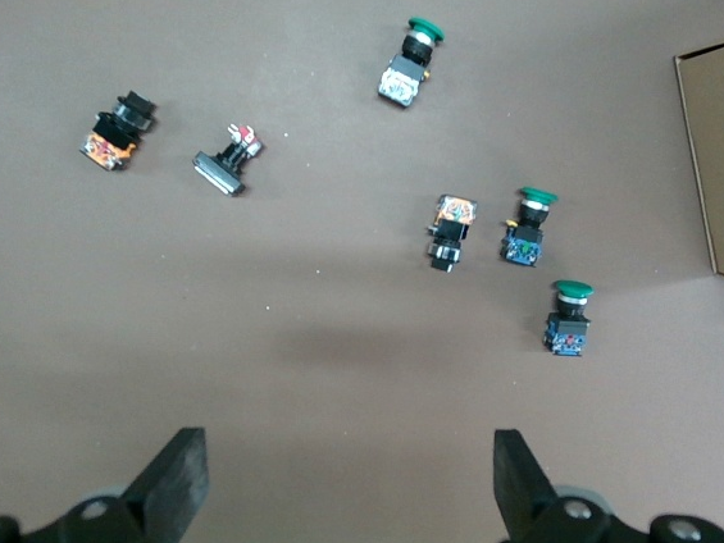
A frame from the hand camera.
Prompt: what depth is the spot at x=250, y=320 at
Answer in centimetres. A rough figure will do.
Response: 54 cm

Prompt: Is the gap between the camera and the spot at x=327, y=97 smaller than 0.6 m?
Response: yes

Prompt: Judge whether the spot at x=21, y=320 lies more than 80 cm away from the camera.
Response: no

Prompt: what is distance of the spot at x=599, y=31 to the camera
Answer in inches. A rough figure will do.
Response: 19 in

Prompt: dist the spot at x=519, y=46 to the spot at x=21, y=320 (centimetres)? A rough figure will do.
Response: 59 cm

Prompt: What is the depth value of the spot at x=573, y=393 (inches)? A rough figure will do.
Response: 22 in

